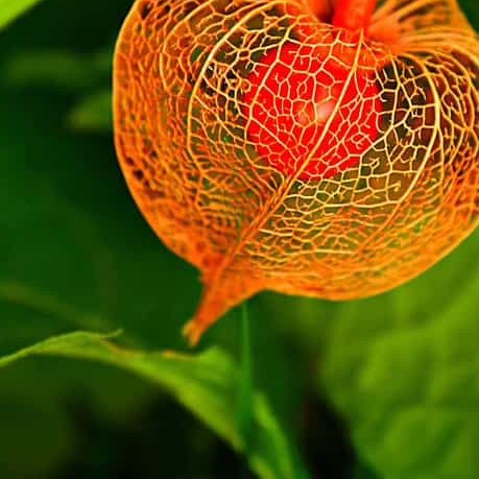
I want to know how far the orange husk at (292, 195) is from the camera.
0.185 m
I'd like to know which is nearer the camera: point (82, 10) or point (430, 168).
point (430, 168)
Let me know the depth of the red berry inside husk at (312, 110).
0.182 m
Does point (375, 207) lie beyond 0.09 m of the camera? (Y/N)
Y
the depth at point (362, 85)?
0.185 m
